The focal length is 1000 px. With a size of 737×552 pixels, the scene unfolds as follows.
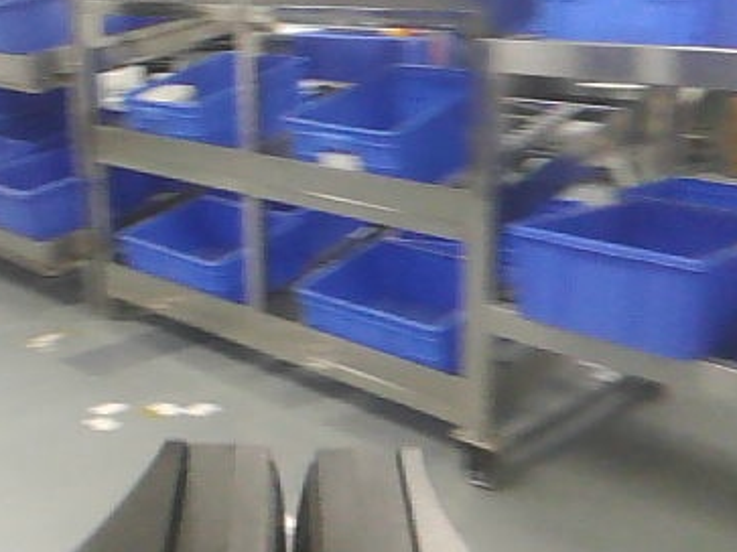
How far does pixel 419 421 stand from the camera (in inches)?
90.95

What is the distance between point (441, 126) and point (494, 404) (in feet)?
2.000

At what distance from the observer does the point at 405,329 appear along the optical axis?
220.4 centimetres

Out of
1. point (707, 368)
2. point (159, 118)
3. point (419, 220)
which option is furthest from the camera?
point (159, 118)

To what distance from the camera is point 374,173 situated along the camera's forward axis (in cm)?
221.2

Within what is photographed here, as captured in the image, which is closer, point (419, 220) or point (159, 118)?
point (419, 220)

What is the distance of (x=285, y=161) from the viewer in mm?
2347

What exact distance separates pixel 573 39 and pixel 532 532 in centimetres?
89.8

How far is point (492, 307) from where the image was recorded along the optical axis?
1979mm

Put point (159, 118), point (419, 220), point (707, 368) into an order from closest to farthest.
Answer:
point (707, 368)
point (419, 220)
point (159, 118)

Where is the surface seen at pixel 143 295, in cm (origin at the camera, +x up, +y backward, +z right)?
(-5.5, -284.3, -64.9)

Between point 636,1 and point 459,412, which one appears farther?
point 459,412

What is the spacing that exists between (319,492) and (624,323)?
173.6 cm

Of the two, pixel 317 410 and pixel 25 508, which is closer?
pixel 25 508

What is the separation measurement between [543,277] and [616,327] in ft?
0.527

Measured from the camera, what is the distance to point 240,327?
2.573m

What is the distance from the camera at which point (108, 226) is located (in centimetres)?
291.6

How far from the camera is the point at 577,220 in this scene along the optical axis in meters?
2.009

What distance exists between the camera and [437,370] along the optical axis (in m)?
2.180

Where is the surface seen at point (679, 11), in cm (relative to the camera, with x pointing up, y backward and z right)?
(44.2, -174.8, 51.3)

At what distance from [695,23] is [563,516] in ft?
2.945

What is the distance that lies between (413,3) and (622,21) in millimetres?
400

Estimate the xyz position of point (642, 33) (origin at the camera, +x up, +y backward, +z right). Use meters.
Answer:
(0.419, -1.800, 0.468)
